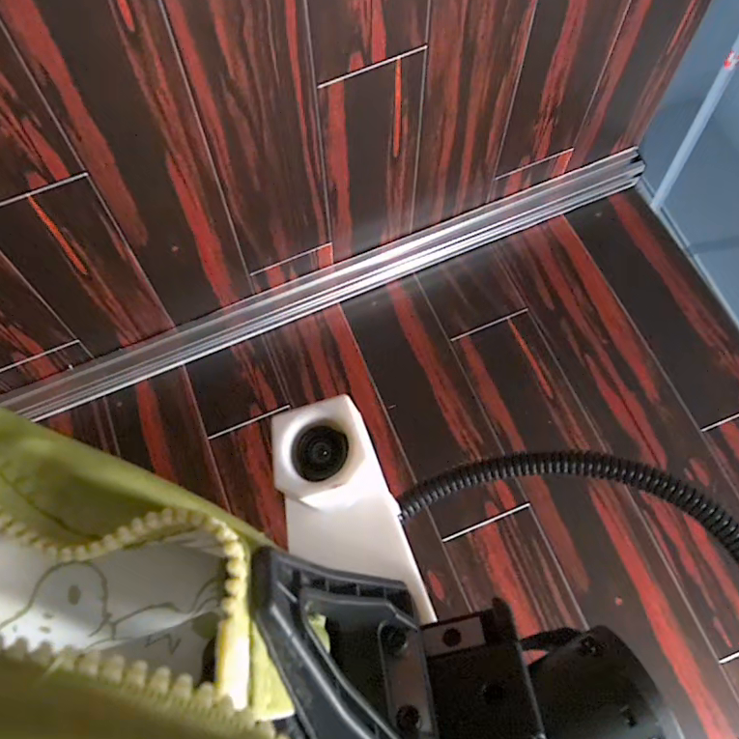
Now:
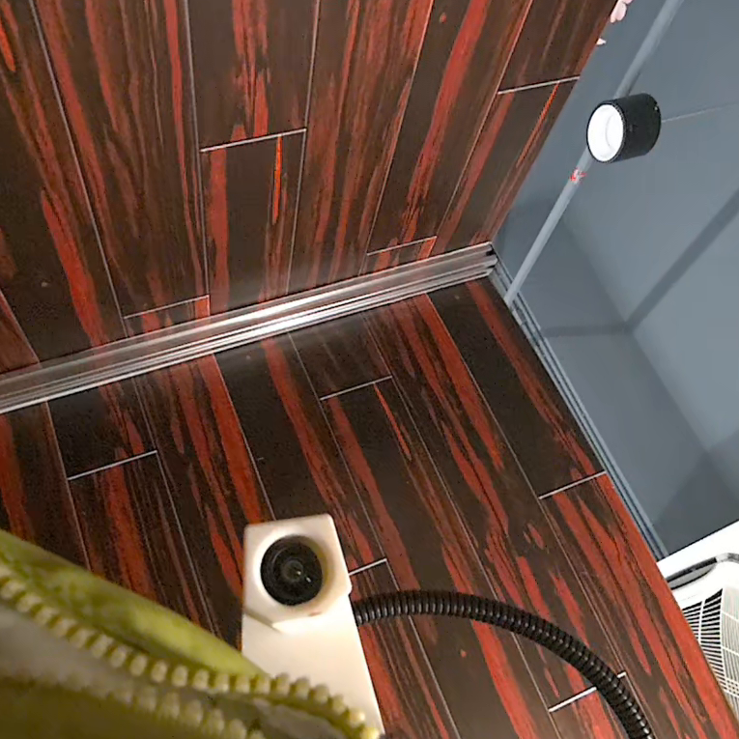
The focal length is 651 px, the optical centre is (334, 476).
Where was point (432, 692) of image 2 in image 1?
hidden
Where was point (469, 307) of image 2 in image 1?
[613, 224]
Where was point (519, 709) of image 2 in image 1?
[683, 658]
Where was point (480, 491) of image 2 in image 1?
[634, 426]
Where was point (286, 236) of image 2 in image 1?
[408, 168]
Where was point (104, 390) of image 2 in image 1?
[236, 349]
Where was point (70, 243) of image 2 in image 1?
[195, 204]
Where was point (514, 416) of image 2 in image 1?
[671, 341]
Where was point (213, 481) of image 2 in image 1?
hidden
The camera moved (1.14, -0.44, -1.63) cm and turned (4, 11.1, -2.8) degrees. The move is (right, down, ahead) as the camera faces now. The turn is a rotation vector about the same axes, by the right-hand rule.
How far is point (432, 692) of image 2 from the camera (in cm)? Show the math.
Same point in image 1: hidden, so can't triangulate
Estimated depth: about 76.1 cm
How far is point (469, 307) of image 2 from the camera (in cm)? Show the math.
Same point in image 1: (613, 224)
Lens distortion: small, but non-square pixels can throw off triangulation
Estimated depth: about 98.6 cm
